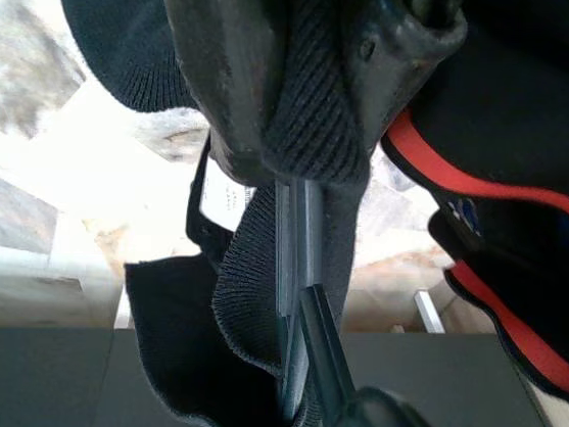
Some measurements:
Question: In this picture, how far from the camera is the surface at <395, 217>? Use a full sentence.
Answer: Measured from the camera, the surface at <395, 217> is 117.8 cm away.

Question: Could you check which is nearer to the camera, the surface at <315, 233> or the surface at <265, 18>? Use a full sentence.
Answer: Out of the surface at <315, 233> and the surface at <265, 18>, closest to the camera is the surface at <265, 18>.

Question: What is the depth value of the surface at <329, 212>? Use a full sentence.
Answer: Measured from the camera, the surface at <329, 212> is 9.1 cm away.

Question: Q: distance between the surface at <329, 212> and the surface at <14, 276>? Use a full sentence.
Answer: The actual distance between the surface at <329, 212> and the surface at <14, 276> is close to 137.9 cm.

Question: need distance the surface at <395, 217> to the surface at <265, 18>
Use a full sentence.
Answer: The surface at <395, 217> and the surface at <265, 18> sit about 115.7 cm from each other.

Question: Distance from the surface at <326, 344> to the surface at <400, 401>? Use a full sentence.
Answer: The surface at <400, 401> and the surface at <326, 344> sit about 2.7 cm from each other.

Question: Work out how far the surface at <400, 401> is from the camera's viewpoint. Use a full sentence.
Answer: From the viewpoint of this photo, the surface at <400, 401> is 6.0 cm away.

Question: Give the depth of the surface at <326, 344> relative to the camera. Use a full sentence.
Answer: The distance between the lens and the surface at <326, 344> is 8.6 cm.

